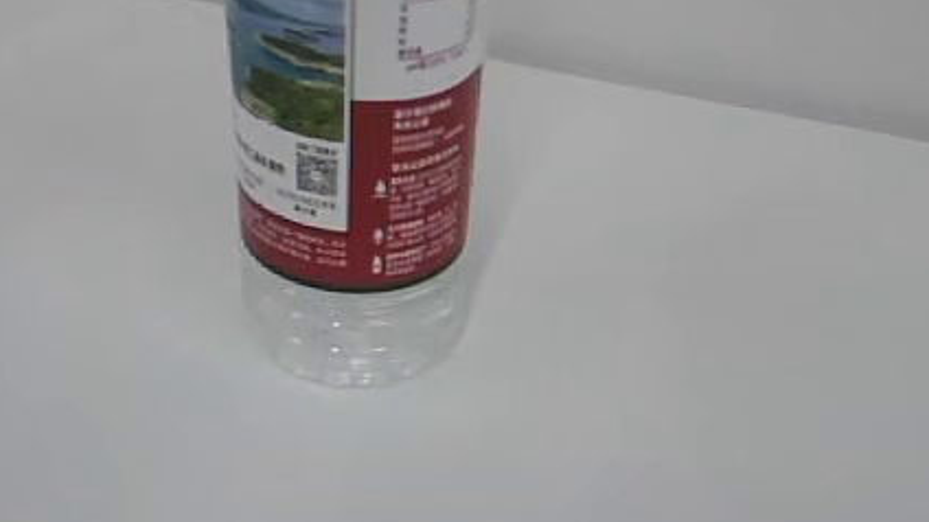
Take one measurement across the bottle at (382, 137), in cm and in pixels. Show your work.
Physical size ≈ 5.8 cm
Opposite edges: (237, 137), (474, 137)
Size in the image = 474 - 237 = 237 px
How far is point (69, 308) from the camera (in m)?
0.317
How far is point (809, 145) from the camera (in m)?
0.412
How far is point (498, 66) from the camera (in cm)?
45.1
